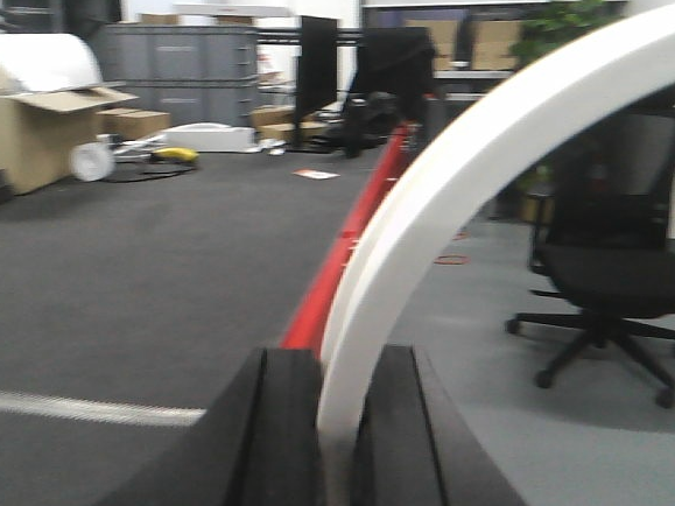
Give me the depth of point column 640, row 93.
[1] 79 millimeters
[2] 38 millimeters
1
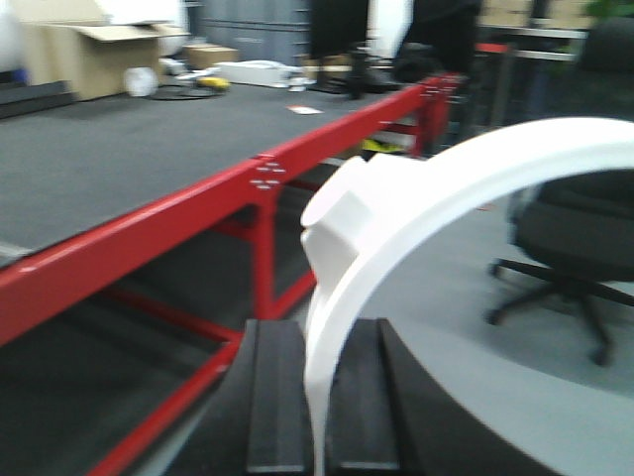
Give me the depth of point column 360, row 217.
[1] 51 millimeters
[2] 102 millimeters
2
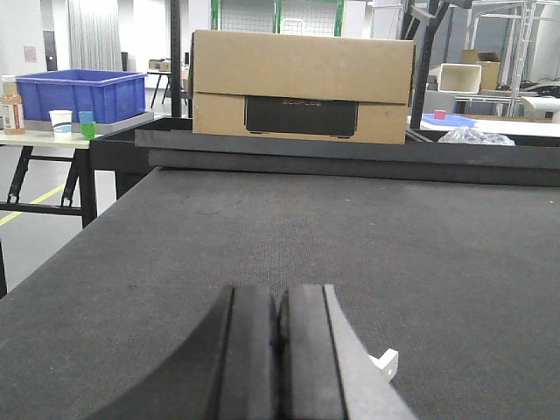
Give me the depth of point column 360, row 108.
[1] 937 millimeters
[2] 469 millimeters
1
